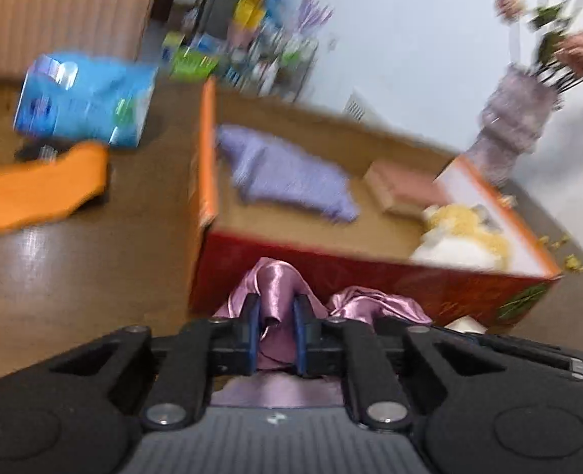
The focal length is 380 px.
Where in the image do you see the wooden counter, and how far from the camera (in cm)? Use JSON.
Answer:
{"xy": [2, 288], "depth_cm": 17.3}

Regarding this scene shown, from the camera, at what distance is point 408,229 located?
398 mm

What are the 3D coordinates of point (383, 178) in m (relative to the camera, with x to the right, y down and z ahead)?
(0.102, -0.064, 0.407)

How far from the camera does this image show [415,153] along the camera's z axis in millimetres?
444

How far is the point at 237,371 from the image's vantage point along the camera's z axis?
94 millimetres

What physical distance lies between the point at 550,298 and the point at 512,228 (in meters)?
0.151

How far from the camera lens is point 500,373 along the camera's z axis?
68mm

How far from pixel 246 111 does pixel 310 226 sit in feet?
0.449

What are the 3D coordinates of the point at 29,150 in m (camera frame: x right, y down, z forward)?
(-0.230, -0.072, 0.268)

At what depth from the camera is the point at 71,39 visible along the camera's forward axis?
0.327 metres

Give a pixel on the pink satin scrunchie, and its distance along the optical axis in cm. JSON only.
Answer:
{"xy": [275, 283], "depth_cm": 15.3}

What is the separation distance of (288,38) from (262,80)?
0.288m

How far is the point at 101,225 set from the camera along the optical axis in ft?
0.804

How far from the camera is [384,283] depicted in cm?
22.9

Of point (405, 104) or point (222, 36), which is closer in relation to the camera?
point (405, 104)

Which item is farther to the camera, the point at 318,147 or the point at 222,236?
the point at 318,147

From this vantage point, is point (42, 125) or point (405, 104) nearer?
point (42, 125)

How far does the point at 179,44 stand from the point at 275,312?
317.4cm

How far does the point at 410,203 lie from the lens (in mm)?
397
